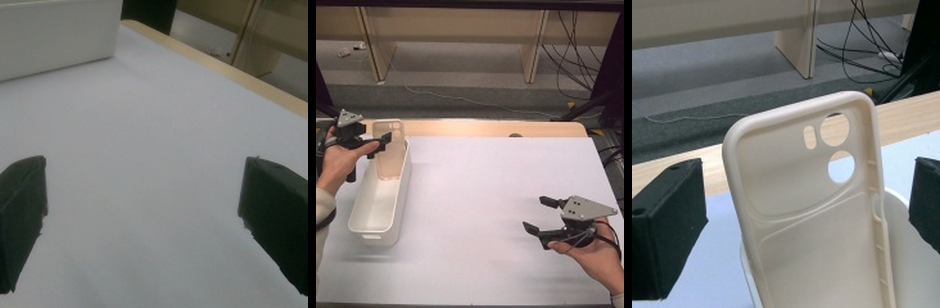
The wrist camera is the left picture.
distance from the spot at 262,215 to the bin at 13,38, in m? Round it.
They're about 0.35 m apart.
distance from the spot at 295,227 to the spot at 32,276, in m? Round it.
They're about 0.17 m apart.
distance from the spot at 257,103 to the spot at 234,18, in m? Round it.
They're about 1.51 m apart.
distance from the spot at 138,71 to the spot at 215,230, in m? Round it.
They're about 0.28 m apart.
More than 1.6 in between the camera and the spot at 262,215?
yes
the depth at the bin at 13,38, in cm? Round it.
Approximately 32 cm.
